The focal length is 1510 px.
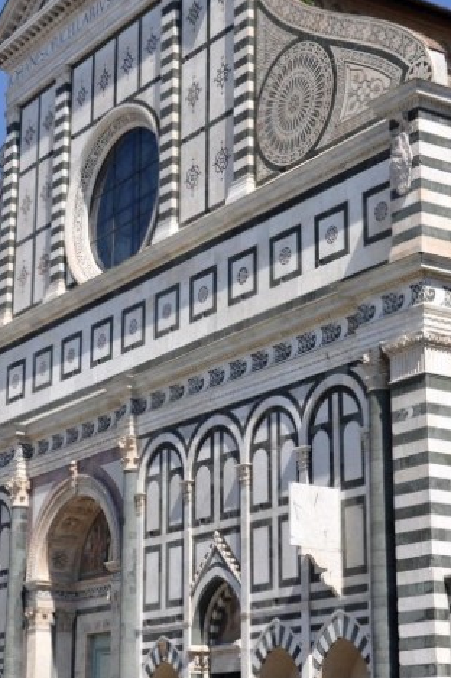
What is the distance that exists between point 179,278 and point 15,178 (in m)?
8.12

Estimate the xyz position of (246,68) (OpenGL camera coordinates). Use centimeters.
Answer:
(35, 450, -2502)

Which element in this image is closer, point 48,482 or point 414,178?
point 414,178

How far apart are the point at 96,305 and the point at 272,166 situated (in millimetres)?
5463

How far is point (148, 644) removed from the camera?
80.5 feet

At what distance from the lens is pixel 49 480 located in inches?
1117

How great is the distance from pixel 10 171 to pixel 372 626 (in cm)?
1592

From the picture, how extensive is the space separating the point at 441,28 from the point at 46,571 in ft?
40.4

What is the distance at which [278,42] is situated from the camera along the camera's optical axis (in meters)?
24.5

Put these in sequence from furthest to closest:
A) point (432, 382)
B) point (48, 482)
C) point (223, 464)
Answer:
point (48, 482), point (223, 464), point (432, 382)

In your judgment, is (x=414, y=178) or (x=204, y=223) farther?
(x=204, y=223)

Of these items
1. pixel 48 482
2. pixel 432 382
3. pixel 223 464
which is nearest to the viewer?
pixel 432 382

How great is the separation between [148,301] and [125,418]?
6.82 feet

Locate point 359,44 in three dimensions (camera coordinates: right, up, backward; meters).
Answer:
(2.00, 4.41, -22.48)

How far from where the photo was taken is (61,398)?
1117 inches

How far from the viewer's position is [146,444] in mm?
25477

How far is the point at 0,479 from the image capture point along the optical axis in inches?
1172

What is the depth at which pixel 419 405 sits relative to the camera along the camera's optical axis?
19703 mm

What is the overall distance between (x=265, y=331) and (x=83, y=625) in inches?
325

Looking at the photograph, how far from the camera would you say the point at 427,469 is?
63.6 feet

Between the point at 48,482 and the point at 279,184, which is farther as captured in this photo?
the point at 48,482

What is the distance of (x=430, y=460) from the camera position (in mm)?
19388

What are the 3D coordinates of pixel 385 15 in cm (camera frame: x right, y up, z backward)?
(277, 562, -2610)
